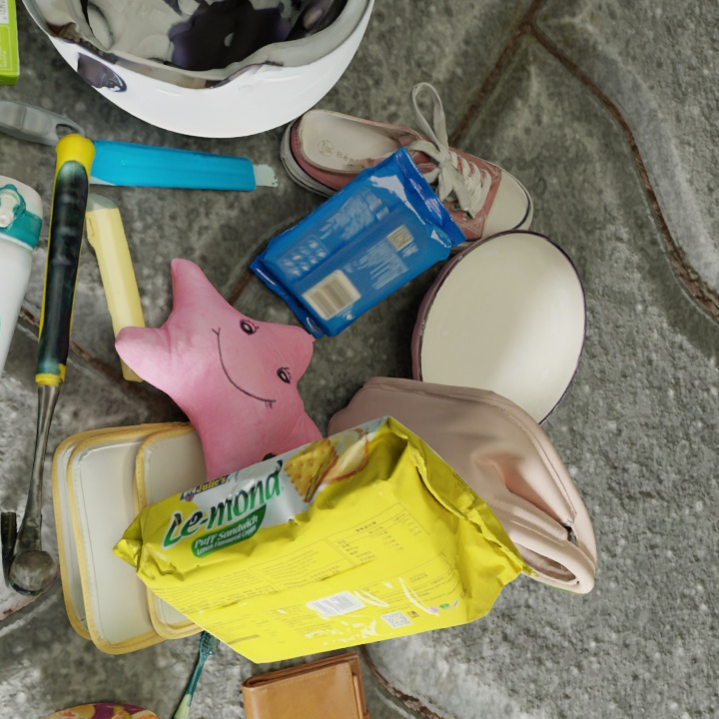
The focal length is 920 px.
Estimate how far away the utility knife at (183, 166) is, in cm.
73.3
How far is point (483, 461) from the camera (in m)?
0.686
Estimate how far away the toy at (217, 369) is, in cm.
71.1
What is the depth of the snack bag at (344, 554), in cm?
61.5
